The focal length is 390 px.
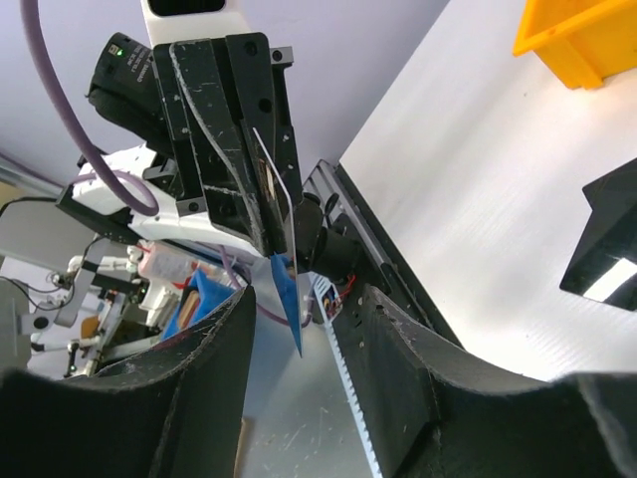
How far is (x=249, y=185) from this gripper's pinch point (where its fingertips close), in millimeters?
62

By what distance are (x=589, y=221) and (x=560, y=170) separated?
61mm

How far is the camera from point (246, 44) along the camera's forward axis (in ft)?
0.655

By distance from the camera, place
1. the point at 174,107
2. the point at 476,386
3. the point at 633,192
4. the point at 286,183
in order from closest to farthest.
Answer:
1. the point at 476,386
2. the point at 174,107
3. the point at 286,183
4. the point at 633,192

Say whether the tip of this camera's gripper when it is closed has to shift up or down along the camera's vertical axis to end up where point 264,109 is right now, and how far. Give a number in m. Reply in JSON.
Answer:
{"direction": "up", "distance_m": 0.090}

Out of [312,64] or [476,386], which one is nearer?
[476,386]

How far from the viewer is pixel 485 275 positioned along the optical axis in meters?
0.365

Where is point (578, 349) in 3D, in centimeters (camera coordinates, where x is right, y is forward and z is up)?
(18.6, 27.5, -7.6)

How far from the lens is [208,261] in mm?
842

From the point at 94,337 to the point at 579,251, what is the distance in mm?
3072

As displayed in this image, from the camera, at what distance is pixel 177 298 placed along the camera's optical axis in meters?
1.232

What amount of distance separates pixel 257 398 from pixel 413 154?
443 mm

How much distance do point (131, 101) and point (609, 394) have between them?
30.1cm

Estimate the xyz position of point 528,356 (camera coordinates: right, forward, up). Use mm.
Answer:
(164, 303, -89)

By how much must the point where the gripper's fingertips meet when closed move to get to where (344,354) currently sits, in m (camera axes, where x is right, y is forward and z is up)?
(0.036, 0.329, -0.117)

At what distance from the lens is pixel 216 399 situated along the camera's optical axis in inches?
3.47

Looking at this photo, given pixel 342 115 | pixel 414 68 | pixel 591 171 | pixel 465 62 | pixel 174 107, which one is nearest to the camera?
pixel 174 107

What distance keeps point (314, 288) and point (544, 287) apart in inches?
13.93

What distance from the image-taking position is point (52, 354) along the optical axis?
248.2cm

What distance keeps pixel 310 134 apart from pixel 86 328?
10.258ft

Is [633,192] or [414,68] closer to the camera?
[633,192]

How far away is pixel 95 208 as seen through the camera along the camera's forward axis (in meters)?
0.492

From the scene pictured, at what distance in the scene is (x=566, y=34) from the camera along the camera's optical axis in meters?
0.300

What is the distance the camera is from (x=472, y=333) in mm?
353

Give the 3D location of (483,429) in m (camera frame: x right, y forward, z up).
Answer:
(0.022, 0.051, -0.025)

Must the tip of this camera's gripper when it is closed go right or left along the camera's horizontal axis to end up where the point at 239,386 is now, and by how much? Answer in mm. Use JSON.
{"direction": "left", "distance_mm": 20}

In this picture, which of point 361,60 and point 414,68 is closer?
point 414,68
